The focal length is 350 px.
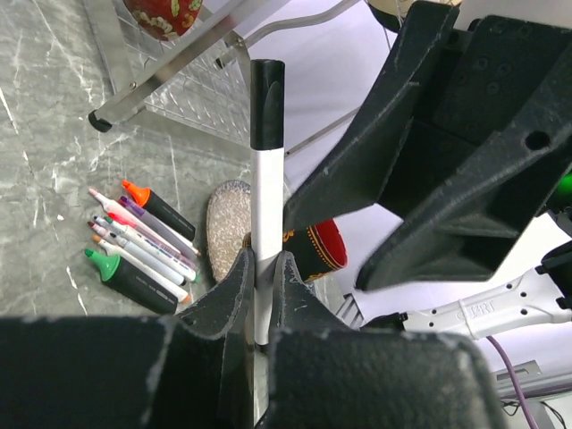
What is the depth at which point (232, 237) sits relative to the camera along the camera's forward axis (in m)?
0.48

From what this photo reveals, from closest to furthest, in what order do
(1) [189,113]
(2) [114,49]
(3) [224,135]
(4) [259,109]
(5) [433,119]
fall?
(4) [259,109] < (5) [433,119] < (2) [114,49] < (1) [189,113] < (3) [224,135]

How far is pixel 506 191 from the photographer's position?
0.476 ft

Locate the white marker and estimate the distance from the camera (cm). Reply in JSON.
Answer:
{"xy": [265, 206], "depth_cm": 13.1}

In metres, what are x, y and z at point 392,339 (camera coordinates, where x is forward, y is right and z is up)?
(0.033, 0.010, -0.012)

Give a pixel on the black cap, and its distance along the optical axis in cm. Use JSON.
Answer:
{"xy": [266, 103], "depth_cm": 11.8}

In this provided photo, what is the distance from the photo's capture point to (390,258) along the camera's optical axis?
11.5 cm

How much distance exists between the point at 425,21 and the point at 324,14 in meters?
0.59

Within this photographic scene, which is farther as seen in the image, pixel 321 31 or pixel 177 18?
pixel 321 31

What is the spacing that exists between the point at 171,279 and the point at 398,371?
1.092 ft

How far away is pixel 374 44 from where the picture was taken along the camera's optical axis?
0.78m

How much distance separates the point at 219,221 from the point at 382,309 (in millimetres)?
526

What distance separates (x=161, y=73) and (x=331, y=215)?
0.26 metres

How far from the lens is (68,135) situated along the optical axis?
0.32 metres

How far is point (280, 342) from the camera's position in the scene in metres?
0.03

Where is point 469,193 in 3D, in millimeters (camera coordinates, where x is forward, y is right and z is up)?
(119, 63, 8)

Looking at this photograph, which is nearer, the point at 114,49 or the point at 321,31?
the point at 114,49

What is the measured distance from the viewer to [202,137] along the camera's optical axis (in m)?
0.48

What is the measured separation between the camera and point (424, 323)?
0.49m
